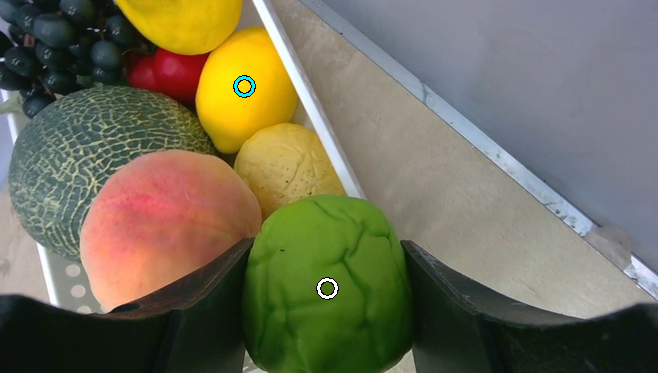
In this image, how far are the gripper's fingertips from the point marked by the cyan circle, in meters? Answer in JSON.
{"result_m": 0.120}
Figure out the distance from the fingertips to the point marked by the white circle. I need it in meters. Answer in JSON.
{"result_m": 0.049}
